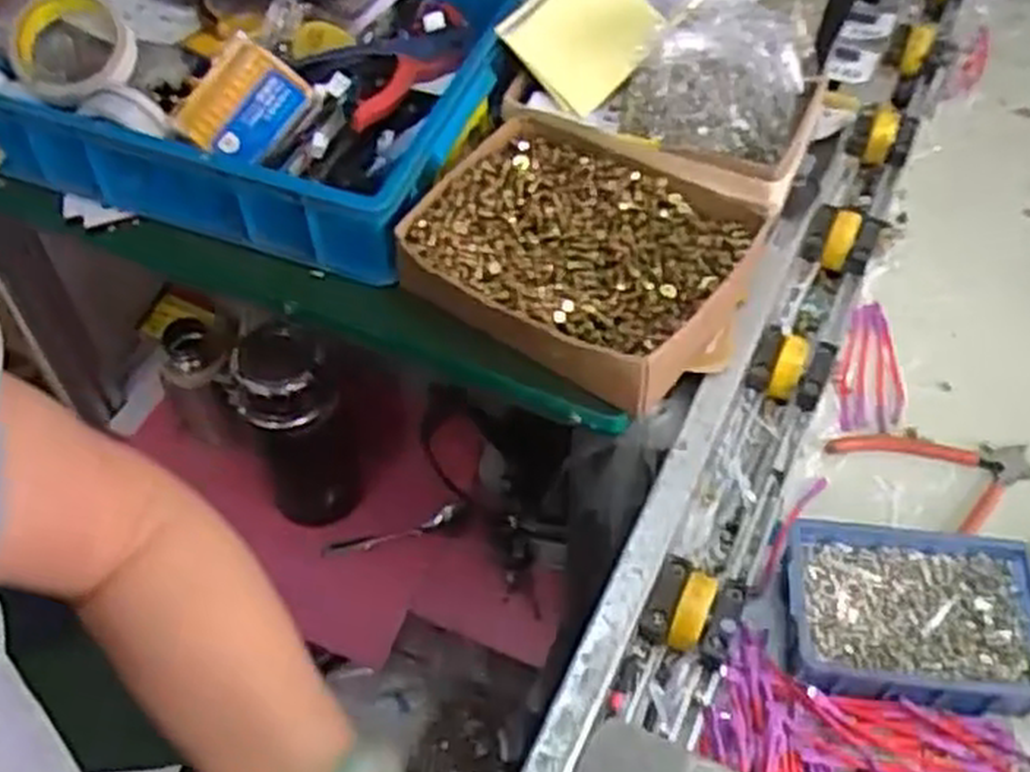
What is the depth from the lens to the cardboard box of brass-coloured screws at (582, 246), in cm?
69.0
